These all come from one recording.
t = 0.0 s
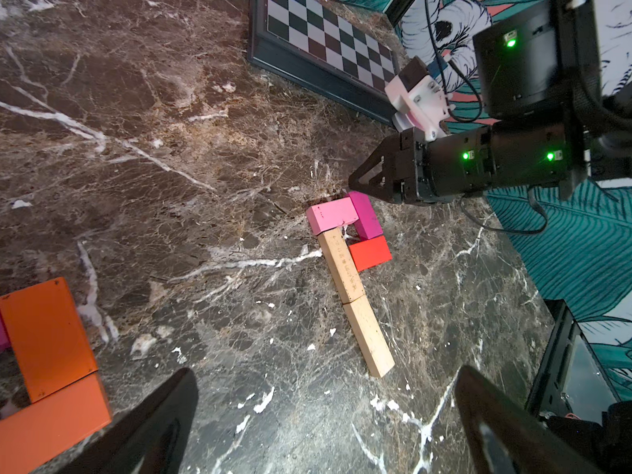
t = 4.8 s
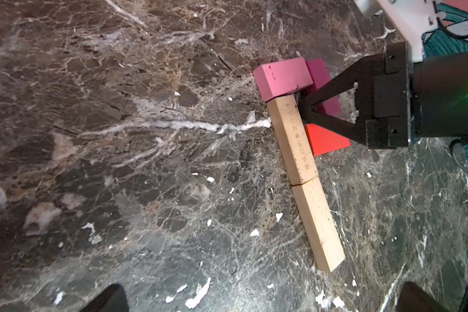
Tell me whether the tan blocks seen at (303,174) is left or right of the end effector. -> right
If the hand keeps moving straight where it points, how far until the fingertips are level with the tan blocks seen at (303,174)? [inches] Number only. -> 5.7
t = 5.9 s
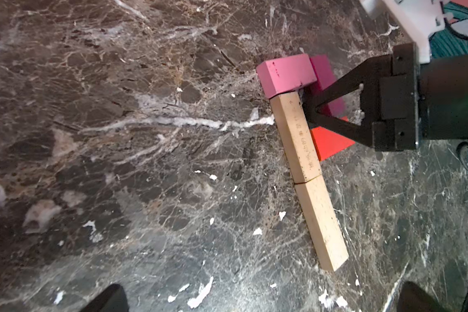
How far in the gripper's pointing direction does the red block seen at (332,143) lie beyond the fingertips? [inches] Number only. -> 7.0
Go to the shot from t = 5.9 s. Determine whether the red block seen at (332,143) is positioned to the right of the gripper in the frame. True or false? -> true
